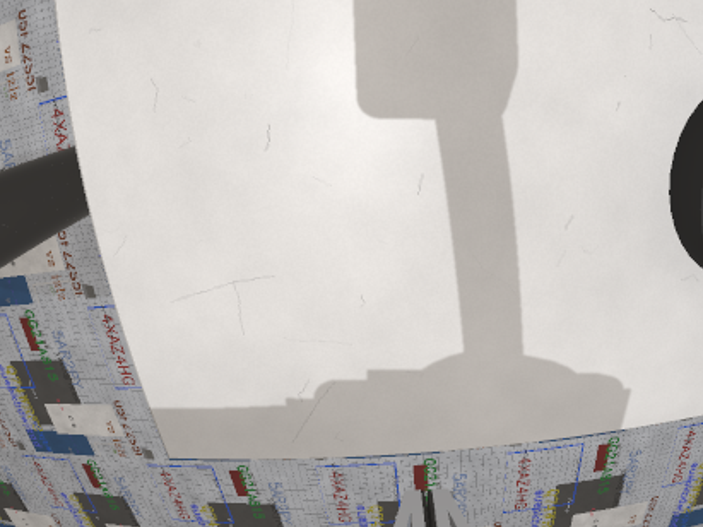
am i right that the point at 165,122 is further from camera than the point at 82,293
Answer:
No
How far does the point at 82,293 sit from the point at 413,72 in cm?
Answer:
About 89.4 cm, straight-line.
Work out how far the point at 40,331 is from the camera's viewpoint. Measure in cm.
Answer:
90.3 cm or so.
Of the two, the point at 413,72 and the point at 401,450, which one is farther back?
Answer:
The farther one is the point at 401,450.
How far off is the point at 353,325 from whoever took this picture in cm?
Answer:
About 15.9 cm from the camera.
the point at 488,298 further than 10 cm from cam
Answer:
Yes
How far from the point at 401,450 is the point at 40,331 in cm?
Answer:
About 96.5 cm, straight-line.
